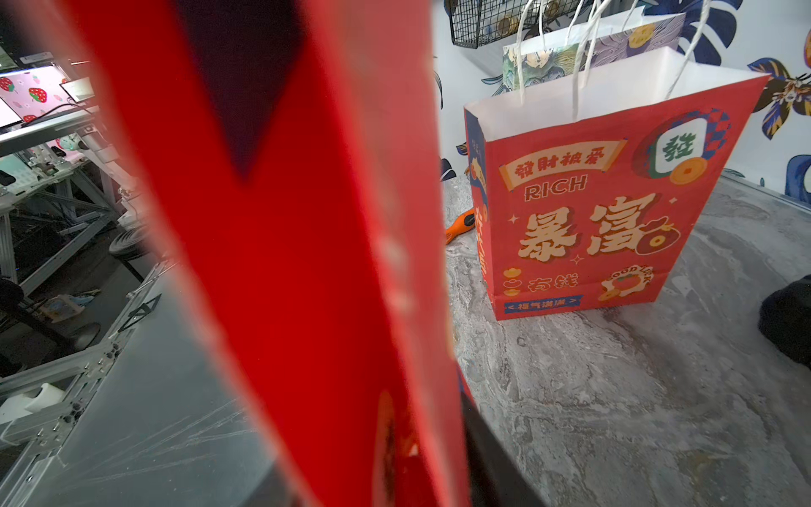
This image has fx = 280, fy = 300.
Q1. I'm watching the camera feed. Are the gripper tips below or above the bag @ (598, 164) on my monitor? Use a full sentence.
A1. The gripper tips appear below the bag @ (598, 164) in the shot.

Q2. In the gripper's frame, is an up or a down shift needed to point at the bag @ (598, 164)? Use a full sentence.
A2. In the gripper's own frame, pointing straight at the bag @ (598, 164) requires the gripper to move up.

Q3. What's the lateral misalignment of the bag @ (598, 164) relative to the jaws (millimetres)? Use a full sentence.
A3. In the left-right direction, the bag @ (598, 164) is displaced from the claw by 193 mm right.

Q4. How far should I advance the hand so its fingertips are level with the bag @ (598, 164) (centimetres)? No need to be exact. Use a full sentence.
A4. The forward distance from the fingertips along the gripper's pointing direction to the bag @ (598, 164) is 21 cm.

